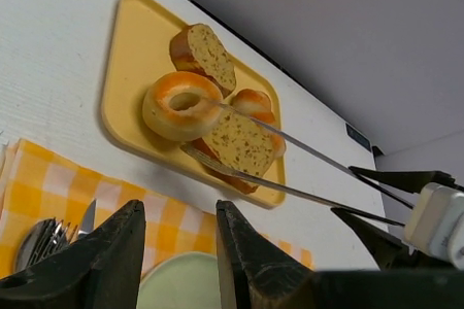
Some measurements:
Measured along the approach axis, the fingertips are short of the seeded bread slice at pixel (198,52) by 37 cm.
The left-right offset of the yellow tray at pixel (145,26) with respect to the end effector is 6 cm left.
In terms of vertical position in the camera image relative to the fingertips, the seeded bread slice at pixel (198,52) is further up.
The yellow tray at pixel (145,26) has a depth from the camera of 52 cm.
